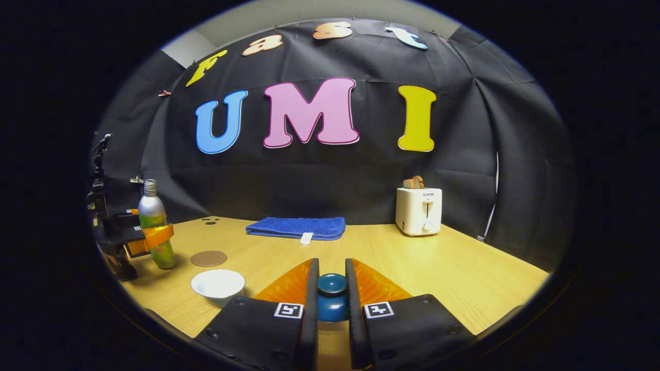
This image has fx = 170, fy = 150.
- the white toaster at x=418, y=211 range from camera (cm): 46
- depth order the folded blue towel at x=296, y=228 vs the round brown coaster at x=209, y=258 - farther: folded blue towel
- the teacup lid at x=332, y=299 camera depth (cm): 9
- depth of point x=308, y=228 (cm): 59
